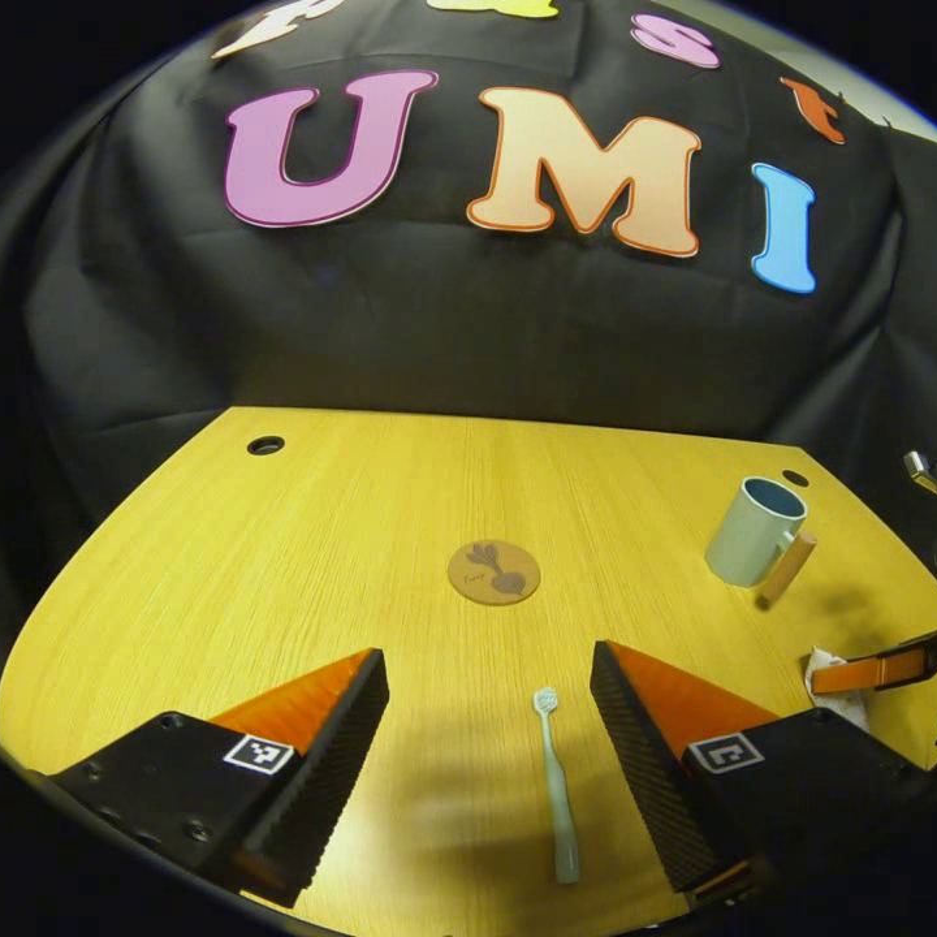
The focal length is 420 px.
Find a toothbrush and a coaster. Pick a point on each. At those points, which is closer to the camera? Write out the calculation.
Toothbrush: at (555, 778), depth ≈ 18.7 cm
Coaster: at (491, 568), depth ≈ 35.5 cm
Comparison: 18.7 < 35.5
Closer: toothbrush
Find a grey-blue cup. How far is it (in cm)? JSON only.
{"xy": [751, 542], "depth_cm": 32.1}
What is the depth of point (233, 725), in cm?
7.7
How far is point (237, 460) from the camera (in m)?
0.464
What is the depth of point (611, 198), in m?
0.431
